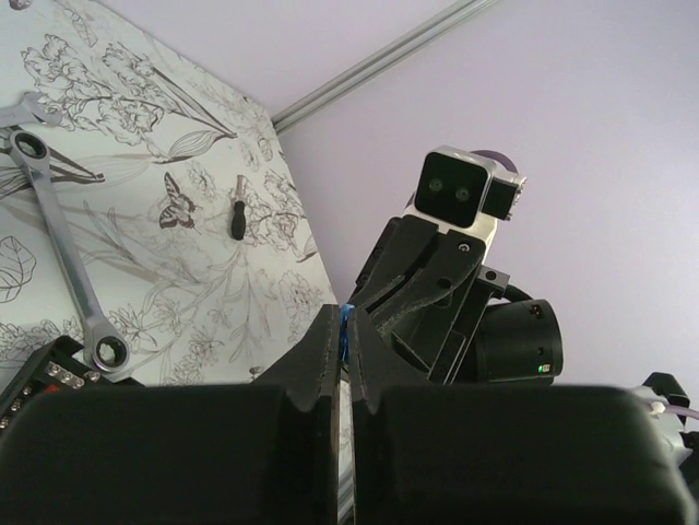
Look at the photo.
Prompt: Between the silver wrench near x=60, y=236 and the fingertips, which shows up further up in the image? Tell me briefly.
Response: The silver wrench near x=60, y=236 is further up in the image.

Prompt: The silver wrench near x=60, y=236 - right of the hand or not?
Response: Nope.

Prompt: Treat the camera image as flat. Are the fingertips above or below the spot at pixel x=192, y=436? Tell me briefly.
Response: In the camera image, the fingertips are above the spot at pixel x=192, y=436.

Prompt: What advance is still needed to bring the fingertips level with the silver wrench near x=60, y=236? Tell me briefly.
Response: About 17.7 cm.

